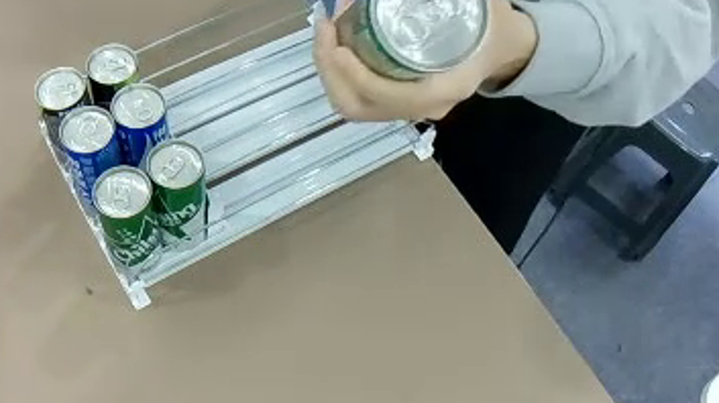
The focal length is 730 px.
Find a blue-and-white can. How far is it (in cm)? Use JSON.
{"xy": [90, 147], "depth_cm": 63.3}
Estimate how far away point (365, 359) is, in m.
0.727
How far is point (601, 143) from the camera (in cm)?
165.4
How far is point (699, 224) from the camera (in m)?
1.936
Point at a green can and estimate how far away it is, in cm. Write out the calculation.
Location: (176, 167)
Endpoints: (153, 195), (205, 183)
Size in the image = √((205 - 153)² + (195 - 183)²) = 53 px
Real size ≈ 4.8 cm
Distance = focal length × real size / size in the image = 730 × 4.8 / 53 = 66.1 cm
